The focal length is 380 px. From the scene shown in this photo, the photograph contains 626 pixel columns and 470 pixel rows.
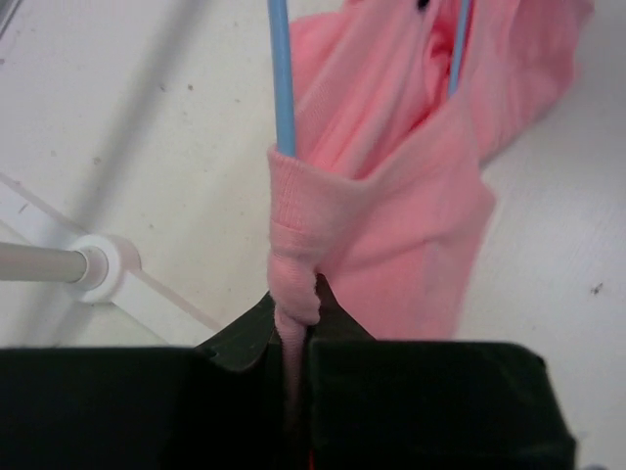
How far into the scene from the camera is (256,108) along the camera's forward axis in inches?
12.85

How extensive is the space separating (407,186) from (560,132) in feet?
0.453

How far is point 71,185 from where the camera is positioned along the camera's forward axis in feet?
1.132

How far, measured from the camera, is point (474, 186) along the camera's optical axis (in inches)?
10.97

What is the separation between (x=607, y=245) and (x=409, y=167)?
0.162m

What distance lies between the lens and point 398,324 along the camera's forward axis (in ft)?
0.869

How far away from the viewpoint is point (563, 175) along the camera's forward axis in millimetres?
285

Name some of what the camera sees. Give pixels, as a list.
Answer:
- thin pale-blue wire hanger (284, 88)

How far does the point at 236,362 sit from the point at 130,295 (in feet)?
0.909

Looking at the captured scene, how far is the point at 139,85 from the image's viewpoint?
34.5 cm

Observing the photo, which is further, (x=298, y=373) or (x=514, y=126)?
(x=514, y=126)

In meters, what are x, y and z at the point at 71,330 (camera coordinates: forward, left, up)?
(0.331, 0.213, -0.079)

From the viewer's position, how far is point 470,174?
0.909 feet

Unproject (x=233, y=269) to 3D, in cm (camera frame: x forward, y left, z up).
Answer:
(31.6, 6.8, -2.4)

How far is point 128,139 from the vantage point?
341mm

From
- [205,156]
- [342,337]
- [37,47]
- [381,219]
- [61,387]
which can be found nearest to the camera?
[61,387]

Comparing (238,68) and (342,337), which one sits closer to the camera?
(342,337)

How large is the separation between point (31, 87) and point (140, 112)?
118 millimetres
